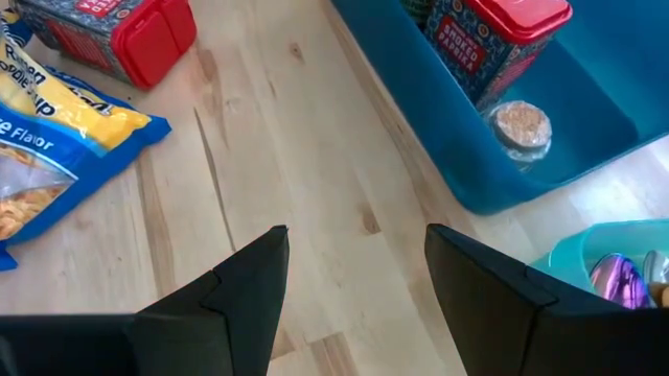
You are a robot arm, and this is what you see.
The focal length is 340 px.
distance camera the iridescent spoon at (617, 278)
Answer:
Roughly 157 mm
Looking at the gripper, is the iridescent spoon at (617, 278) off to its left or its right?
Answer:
Right
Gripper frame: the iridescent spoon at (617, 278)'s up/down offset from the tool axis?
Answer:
39 mm down
